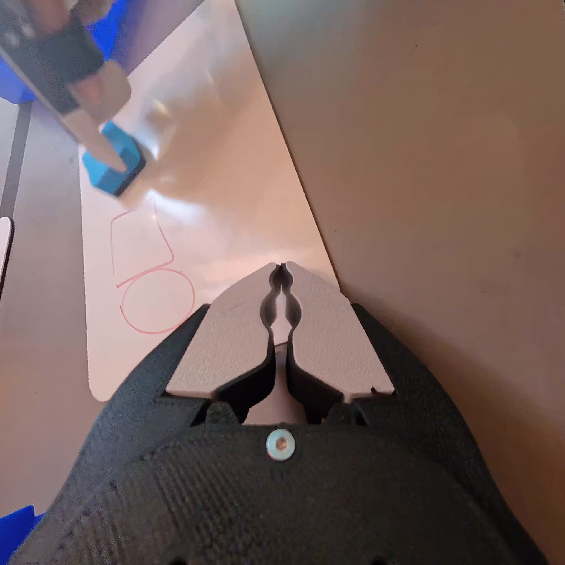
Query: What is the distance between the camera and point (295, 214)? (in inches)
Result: Around 6.0 in.
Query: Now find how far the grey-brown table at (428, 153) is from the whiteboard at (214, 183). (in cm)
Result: Approximately 14.4 cm.
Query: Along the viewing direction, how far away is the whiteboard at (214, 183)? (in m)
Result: It's about 0.185 m away.
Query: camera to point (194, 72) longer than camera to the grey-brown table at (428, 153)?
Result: yes
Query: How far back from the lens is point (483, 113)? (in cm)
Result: That's 11.9 cm.
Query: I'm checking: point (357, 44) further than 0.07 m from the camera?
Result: yes
